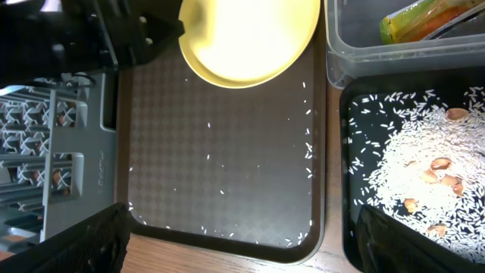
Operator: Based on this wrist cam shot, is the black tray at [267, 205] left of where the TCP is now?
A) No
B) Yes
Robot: A) No
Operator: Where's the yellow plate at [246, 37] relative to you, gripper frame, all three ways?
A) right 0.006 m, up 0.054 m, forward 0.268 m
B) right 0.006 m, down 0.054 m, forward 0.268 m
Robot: A) right 0.006 m, up 0.054 m, forward 0.268 m
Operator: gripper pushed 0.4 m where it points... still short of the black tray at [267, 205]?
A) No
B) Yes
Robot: A) No
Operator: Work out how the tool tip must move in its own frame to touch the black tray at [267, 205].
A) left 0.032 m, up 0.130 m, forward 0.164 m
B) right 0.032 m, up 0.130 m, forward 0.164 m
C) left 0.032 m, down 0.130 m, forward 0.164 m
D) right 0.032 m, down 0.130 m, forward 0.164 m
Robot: D) right 0.032 m, down 0.130 m, forward 0.164 m
